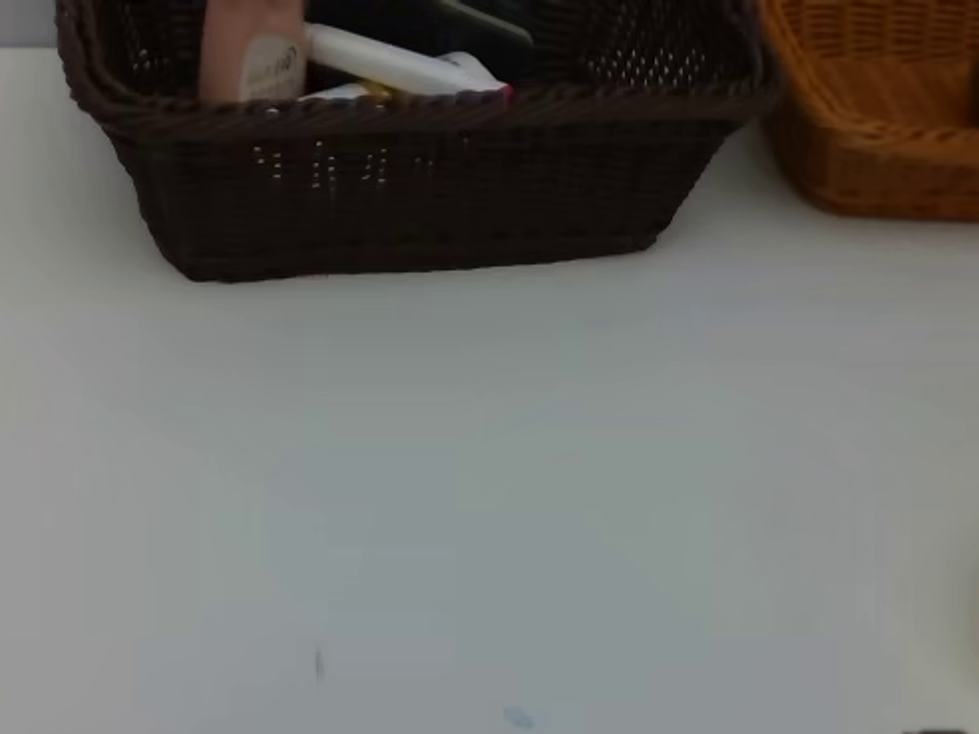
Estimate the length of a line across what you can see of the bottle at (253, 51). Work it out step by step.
True span ≈ 4.5 cm
Edge pixels: (201, 51), (305, 51)
Apparent span = 305 - 201 = 104 px
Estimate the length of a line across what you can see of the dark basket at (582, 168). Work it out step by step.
True span ≈ 25.4 cm
Edge pixels: (112, 140), (723, 140)
Apparent span = 723 - 112 = 611 px
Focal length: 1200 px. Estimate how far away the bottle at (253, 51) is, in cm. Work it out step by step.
Distance from the camera = focal length × true span / apparent span = 1200 × 4.5 / 104 = 51.9 cm
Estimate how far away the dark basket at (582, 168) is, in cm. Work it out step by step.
Distance from the camera = focal length × true span / apparent span = 1200 × 25.4 / 611 = 49.9 cm
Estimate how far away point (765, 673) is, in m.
0.451
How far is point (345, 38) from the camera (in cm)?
53.8
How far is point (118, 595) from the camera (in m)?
0.428
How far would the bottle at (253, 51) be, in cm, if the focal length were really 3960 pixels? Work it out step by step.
Distance from the camera = focal length × true span / apparent span = 3960 × 4.5 / 104 = 171.3 cm
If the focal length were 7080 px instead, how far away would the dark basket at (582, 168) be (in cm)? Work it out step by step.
Distance from the camera = focal length × true span / apparent span = 7080 × 25.4 / 611 = 294.3 cm
